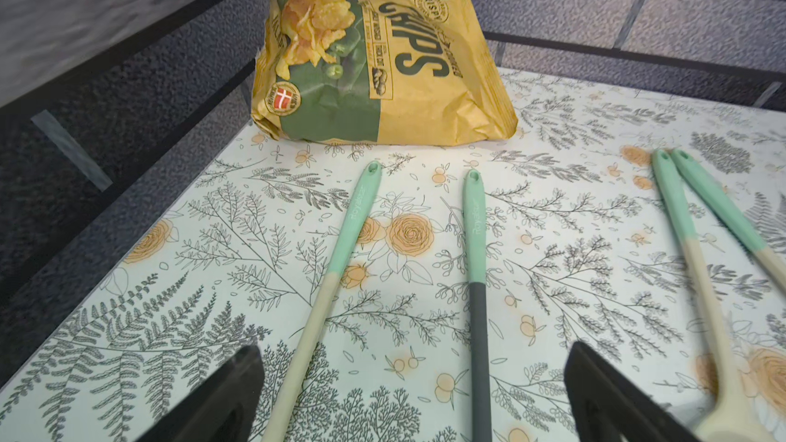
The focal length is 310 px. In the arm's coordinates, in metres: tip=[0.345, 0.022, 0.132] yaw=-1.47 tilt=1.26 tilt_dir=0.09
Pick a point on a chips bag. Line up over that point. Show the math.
Chips bag: at (382, 69)
Where the gripper would land: (401, 430)
Error right in the picture ≈ -0.024 m
Error up in the picture ≈ 0.234 m
Picture right, in the arm's axes = (cos(yaw), sin(yaw)) = (cos(-1.47), sin(-1.47)) = (0.101, -0.995)
Picture up, in the arm's axes = (-sin(yaw), cos(yaw)) = (0.995, 0.101)
Move = error right * picture right + error up * picture up = -0.024 * (0.101, -0.995) + 0.234 * (0.995, 0.101) = (0.230, 0.048) m
Target = tip + move = (0.345, 0.022) + (0.230, 0.048) = (0.575, 0.070) m
Length of the move = sqrt(0.230^2 + 0.048^2) = 0.235 m
Lined up to begin with (within 0.02 m)? 0.235 >= 0.02, so no
